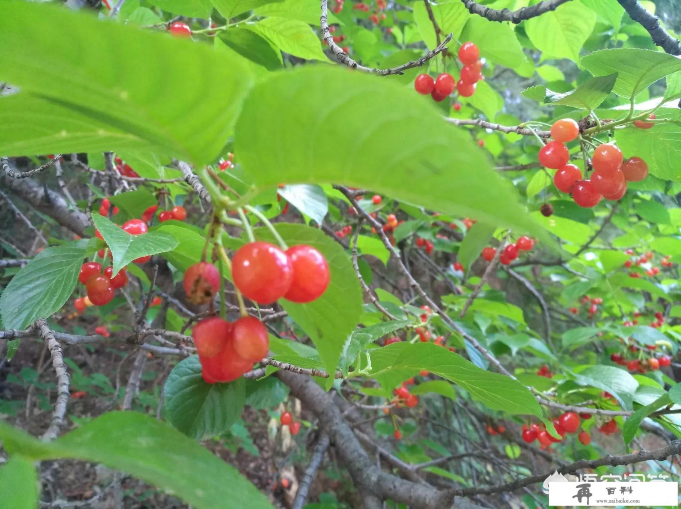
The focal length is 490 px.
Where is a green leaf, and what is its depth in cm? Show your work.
Pixel: (371, 146)
Opposite edges: (246, 105), (545, 235)
Apparent size = √((545 − 246)² + (235 − 105)²) = 326 px
Actual size ≈ 6.5 cm
Distance = focal length × actual size / apparent size = 490 × 6.5 / 326 = 9.8 cm
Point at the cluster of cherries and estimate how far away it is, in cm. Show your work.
Pixel: (600, 162)
Opposite edges: (543, 147), (641, 179)
Apparent size = √((641 − 543)² + (179 − 147)²) = 103 px
Actual size ≈ 5.9 cm
Distance = focal length × actual size / apparent size = 490 × 5.9 / 103 = 28.1 cm
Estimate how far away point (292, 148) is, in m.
0.10
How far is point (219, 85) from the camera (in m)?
0.10
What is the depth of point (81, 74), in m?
0.09
